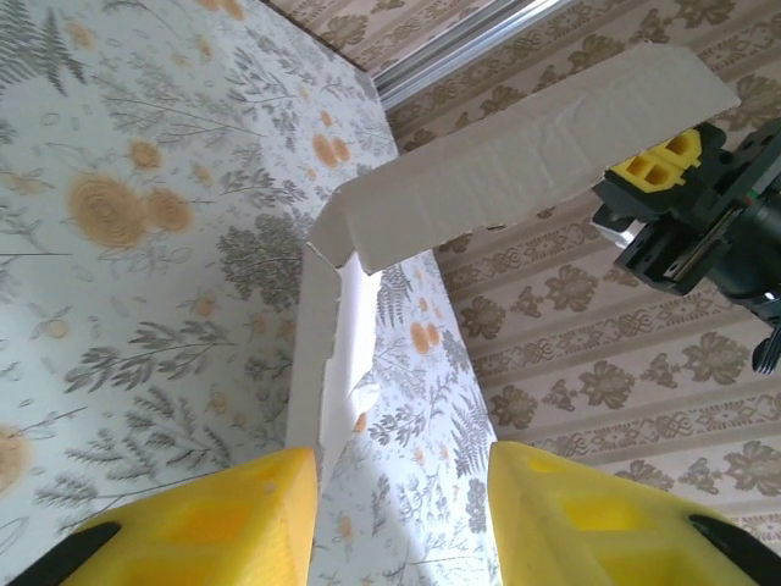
Hey, is the hand aimed at the off-white thin-cardboard paper box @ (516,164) to within about 4 centimetres? no
How much further along its pointing direction must the tool tip go to reach the level of the off-white thin-cardboard paper box? Roughly is fine. Spell it out. nine centimetres
